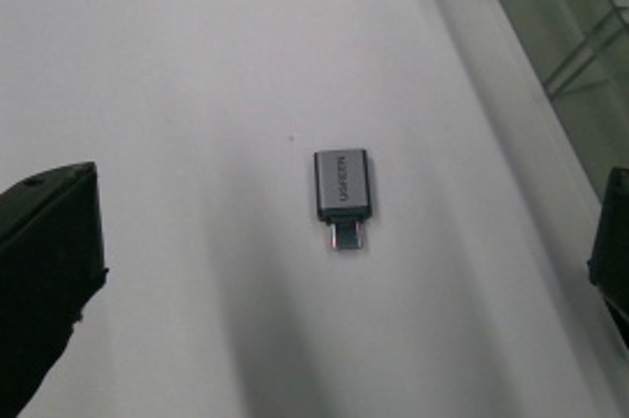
What is the length of the small grey USB adapter at its widest or tallest, whichever is longer (cm)? No need to be exact.
3cm
Let me know whether the small grey USB adapter exceeds 2.5cm in width.
No
Looking at this photo, what's the depth of the small grey USB adapter (cm)? No need to be exact.
13cm
